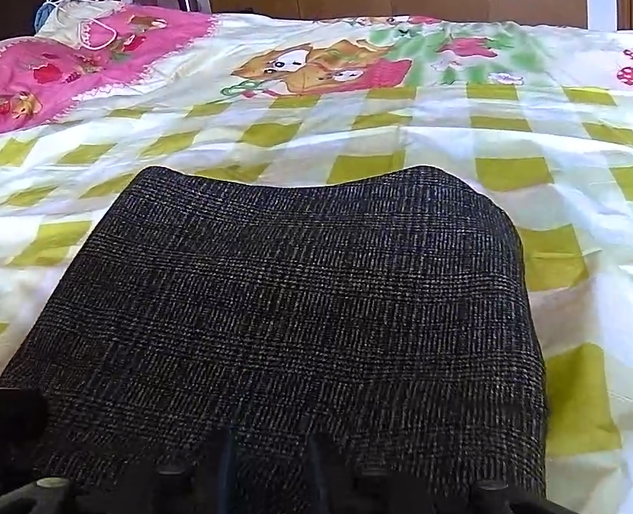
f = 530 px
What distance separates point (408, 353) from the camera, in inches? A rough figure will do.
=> approximately 8in
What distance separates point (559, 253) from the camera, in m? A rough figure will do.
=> approximately 0.29m
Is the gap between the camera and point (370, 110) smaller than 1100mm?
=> yes
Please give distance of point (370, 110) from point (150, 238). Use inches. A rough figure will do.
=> approximately 13in
